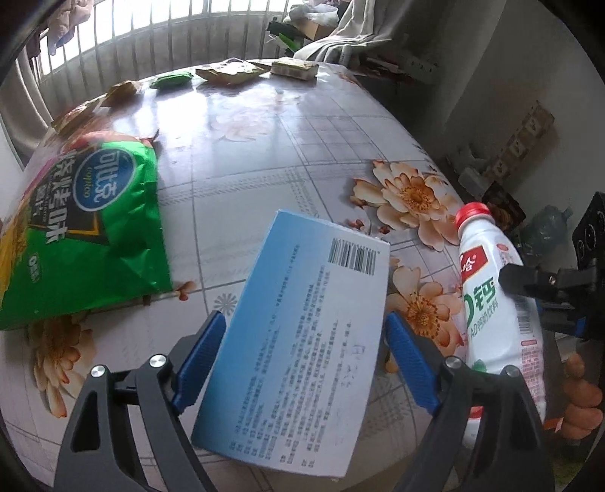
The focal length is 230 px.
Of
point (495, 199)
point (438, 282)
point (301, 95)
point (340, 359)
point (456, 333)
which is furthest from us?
point (495, 199)

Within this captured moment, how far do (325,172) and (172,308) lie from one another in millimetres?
169

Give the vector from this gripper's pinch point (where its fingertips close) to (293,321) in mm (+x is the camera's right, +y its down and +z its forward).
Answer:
(-3, -8, -37)

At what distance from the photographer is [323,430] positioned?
7.1cm

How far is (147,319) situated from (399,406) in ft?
0.549

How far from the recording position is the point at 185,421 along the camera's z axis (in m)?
0.094

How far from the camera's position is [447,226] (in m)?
0.202

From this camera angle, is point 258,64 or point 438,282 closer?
point 438,282

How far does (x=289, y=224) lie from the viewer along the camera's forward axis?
0.120 metres

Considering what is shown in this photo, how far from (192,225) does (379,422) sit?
0.599 ft

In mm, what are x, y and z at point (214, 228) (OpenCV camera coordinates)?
(-62, -19, 156)

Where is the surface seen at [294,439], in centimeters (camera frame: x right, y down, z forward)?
(-0.3, 6.9, 6.8)

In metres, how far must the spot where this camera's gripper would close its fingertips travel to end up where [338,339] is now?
0.042

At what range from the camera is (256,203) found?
0.569 feet

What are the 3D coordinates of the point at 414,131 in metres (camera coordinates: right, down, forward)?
(0.662, -0.728, 1.117)

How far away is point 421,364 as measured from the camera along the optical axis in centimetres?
7.0

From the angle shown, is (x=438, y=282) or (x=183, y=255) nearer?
(x=183, y=255)

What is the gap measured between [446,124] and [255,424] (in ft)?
4.723

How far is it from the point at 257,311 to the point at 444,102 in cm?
138.7

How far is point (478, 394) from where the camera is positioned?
52 mm

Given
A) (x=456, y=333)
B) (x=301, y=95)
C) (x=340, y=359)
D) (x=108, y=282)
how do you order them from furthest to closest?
(x=301, y=95) > (x=456, y=333) > (x=108, y=282) > (x=340, y=359)

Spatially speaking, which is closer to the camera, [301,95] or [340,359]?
[340,359]

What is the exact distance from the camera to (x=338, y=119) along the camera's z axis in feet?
0.879

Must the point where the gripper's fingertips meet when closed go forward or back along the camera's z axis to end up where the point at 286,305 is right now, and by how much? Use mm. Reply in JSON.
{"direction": "back", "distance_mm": 33}

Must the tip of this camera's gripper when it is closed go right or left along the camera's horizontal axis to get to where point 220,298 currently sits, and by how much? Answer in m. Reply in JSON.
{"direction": "left", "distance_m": 0.050}

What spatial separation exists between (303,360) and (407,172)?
0.232 metres

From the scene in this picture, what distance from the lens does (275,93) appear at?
0.934ft
